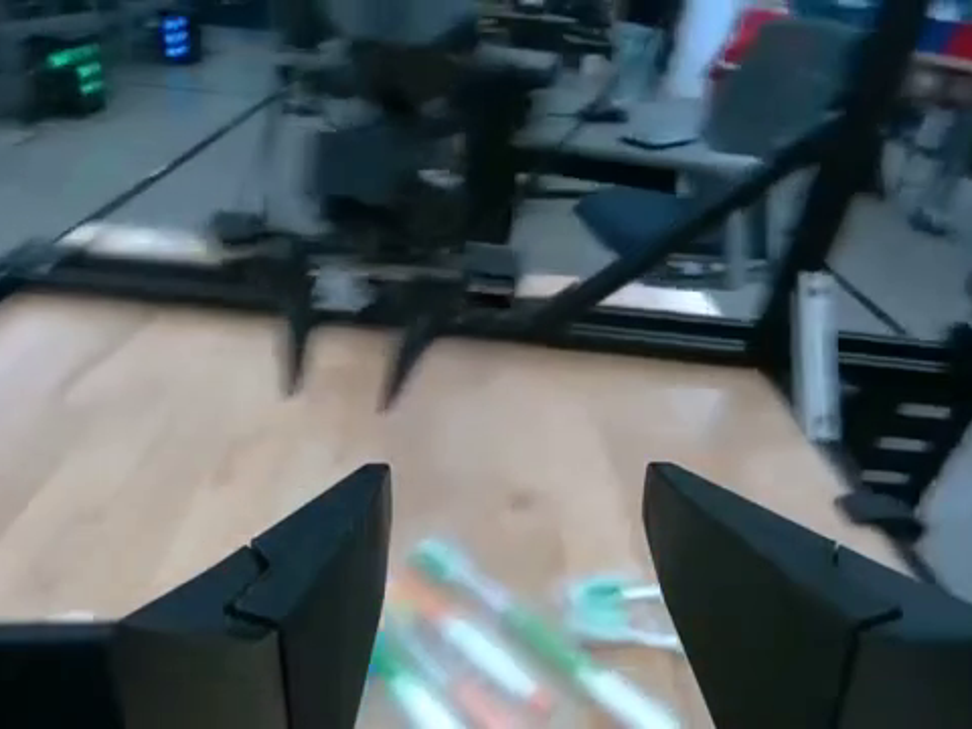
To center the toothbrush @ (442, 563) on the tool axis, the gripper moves 0.7 inches left and 7.3 inches down.
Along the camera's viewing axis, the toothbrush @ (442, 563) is 15.3 inches out.
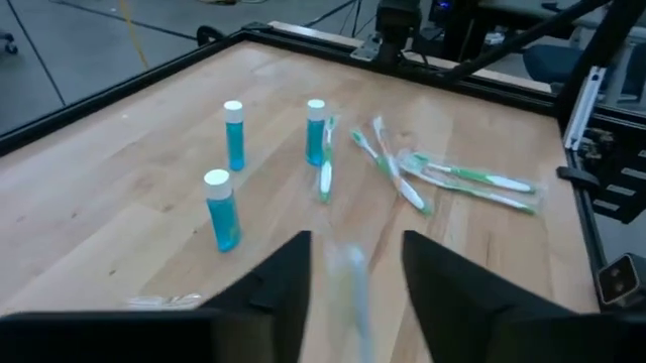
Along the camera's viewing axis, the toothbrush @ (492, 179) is 18.3 inches out.
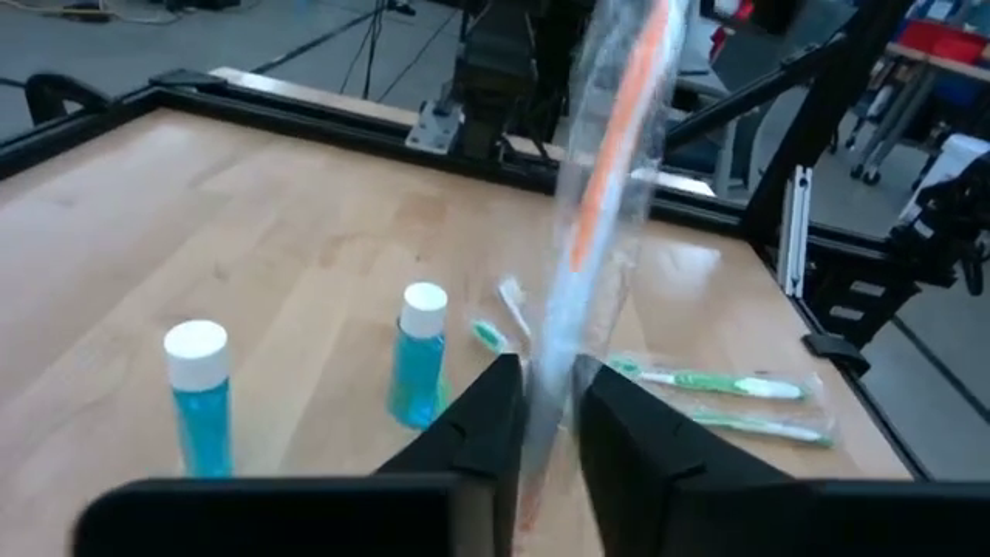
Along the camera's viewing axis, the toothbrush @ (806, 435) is 14.1 inches out.
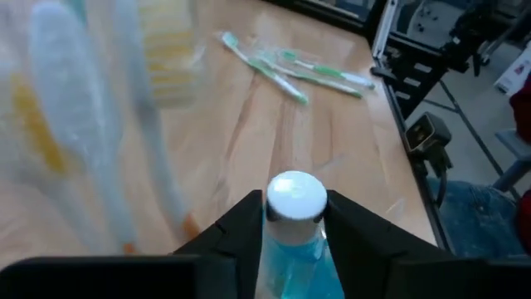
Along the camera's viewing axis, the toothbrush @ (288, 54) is 18.7 inches out.
